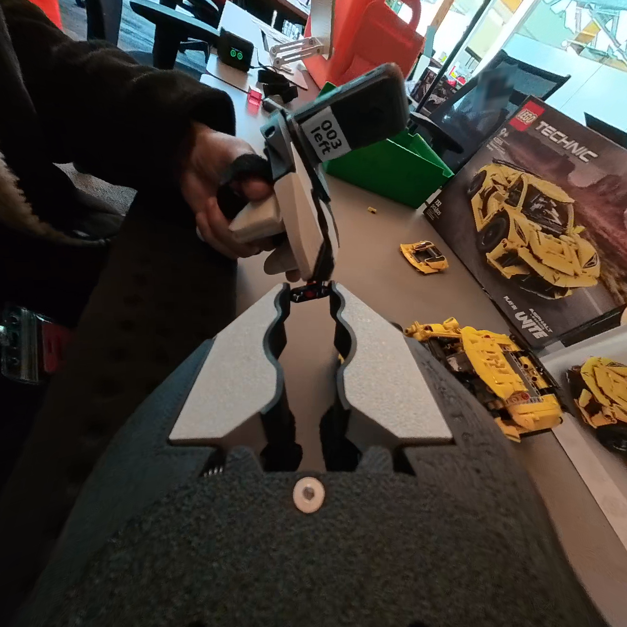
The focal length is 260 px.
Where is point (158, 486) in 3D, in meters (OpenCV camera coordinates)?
(-0.032, 0.036, 0.054)

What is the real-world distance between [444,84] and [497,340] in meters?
3.62

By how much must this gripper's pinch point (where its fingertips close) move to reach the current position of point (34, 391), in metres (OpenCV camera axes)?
(-0.201, 0.071, 0.038)

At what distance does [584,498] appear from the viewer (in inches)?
11.90

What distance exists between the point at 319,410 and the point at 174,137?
0.27 metres

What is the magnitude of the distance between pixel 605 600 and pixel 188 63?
351.4 cm

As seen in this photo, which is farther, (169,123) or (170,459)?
(169,123)

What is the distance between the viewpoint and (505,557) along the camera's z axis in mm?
42

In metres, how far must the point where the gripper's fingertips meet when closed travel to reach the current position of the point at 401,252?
0.37

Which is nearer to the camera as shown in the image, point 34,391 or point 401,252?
point 34,391

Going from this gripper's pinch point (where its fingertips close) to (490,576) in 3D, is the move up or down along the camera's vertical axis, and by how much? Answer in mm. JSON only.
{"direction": "down", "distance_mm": 55}

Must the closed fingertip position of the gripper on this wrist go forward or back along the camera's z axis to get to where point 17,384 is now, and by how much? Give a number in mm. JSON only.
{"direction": "forward", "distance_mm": 31}

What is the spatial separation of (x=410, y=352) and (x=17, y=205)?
0.29 meters

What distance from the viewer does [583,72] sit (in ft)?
11.05

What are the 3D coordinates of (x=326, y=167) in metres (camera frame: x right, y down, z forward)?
(0.027, -0.293, 0.528)

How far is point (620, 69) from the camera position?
3.14 m

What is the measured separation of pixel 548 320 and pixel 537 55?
5.90 metres

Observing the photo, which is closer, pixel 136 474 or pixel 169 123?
pixel 136 474

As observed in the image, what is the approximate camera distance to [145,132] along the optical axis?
23.4 centimetres

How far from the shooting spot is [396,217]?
1.861 feet

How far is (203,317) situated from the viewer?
8.09 inches

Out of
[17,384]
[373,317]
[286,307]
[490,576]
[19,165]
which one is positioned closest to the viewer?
[490,576]

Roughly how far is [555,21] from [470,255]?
20.039ft

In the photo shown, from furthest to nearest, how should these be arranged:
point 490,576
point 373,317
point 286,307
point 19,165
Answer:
point 19,165 > point 286,307 > point 373,317 > point 490,576

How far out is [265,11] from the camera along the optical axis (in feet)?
7.36

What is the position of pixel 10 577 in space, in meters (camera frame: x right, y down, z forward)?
(-0.118, 0.103, 0.102)

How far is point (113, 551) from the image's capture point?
0.140 ft
